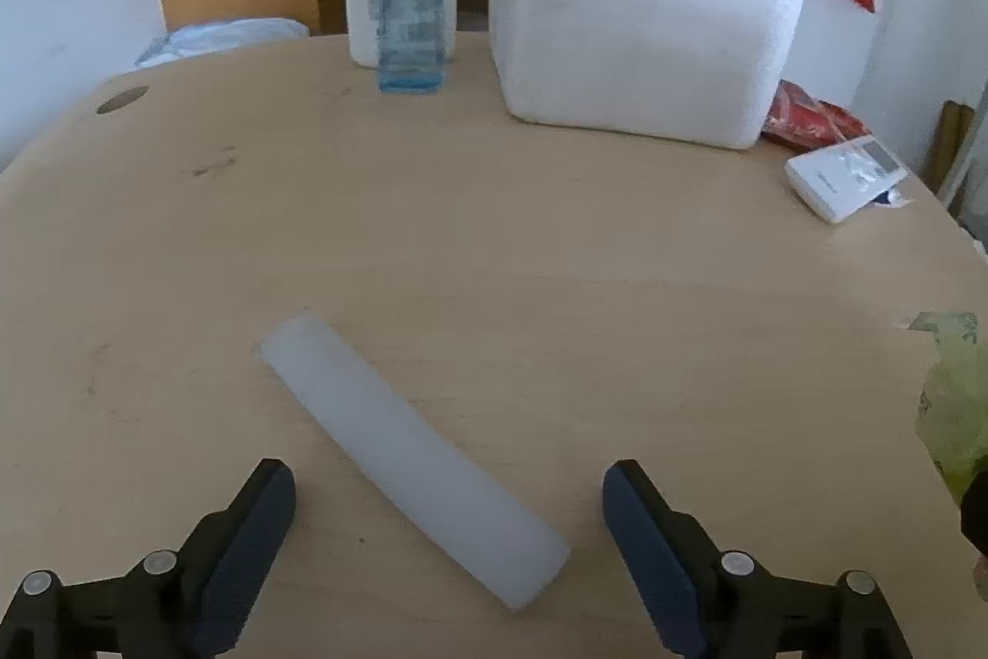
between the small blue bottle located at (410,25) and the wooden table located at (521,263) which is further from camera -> The small blue bottle.
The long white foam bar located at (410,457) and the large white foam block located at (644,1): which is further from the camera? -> The large white foam block.
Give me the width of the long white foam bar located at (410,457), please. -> 2.2 centimeters.
